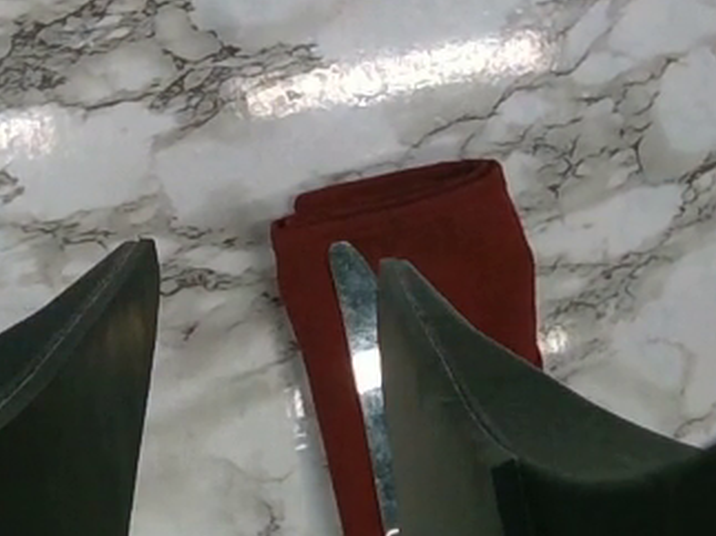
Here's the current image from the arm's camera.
Question: Along the camera's depth axis, how much farther is the spot at pixel (167, 255) than the spot at pixel (89, 291) in inches? Return JSON.
Answer: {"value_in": 7.7}

Question: How far does the spot at pixel (442, 63) lie from the point of view of this shot in inches? Return JSON.
Answer: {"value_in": 13.4}

Question: If you stretched a string from the spot at pixel (440, 209) straight to the spot at pixel (89, 291), how long would it be in inches? Return JSON.
Answer: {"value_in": 8.1}

Question: What depth does the camera see the spot at pixel (83, 304) at in inches? Return JSON.
Answer: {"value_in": 4.6}

Question: Give me the range from the camera to the spot at pixel (140, 151). Use inches. Return JSON.
Answer: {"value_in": 12.2}

Question: Can you tell how far the spot at pixel (440, 209) is from the camera in inches? Return JSON.
Answer: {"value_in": 12.4}

